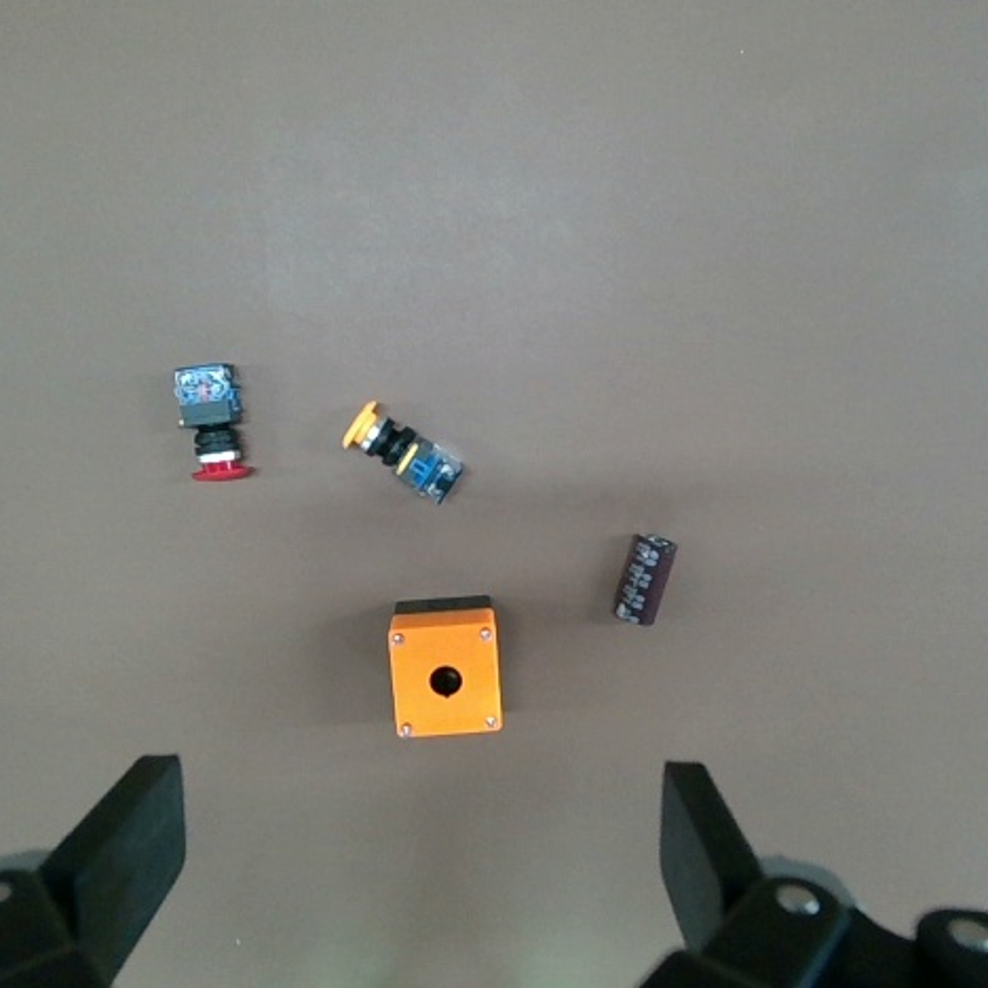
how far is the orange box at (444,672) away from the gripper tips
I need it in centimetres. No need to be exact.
41 centimetres
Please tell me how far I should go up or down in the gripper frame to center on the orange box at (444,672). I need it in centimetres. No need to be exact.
down by 12 centimetres
